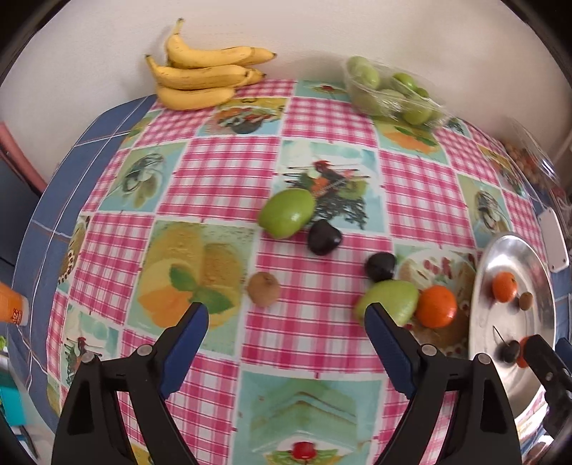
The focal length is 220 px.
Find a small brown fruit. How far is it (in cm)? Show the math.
Location: (263, 289)
Endpoints: (254, 273), (272, 305)
Apparent size = √((272 - 254)² + (305 - 273)²) = 37 px
Physical size ≈ 2.8 cm
Depth = focal length × physical size / apparent size = 220 × 2.8 / 37 = 16.6 cm
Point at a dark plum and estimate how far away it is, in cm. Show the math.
Location: (324, 236)
Endpoints: (309, 228), (335, 249)
Apparent size = √((335 - 309)² + (249 - 228)²) = 33 px
Physical size ≈ 2.7 cm
Depth = focal length × physical size / apparent size = 220 × 2.7 / 33 = 18.0 cm
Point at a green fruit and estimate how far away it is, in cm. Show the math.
Location: (286, 213)
Endpoints: (272, 196), (303, 227)
Apparent size = √((303 - 272)² + (227 - 196)²) = 44 px
Physical size ≈ 3.7 cm
Depth = focal length × physical size / apparent size = 220 × 3.7 / 44 = 18.5 cm
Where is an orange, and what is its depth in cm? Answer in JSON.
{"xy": [435, 306], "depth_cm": 14.0}
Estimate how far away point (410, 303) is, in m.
0.140
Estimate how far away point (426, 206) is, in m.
0.210
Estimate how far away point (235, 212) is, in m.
0.211
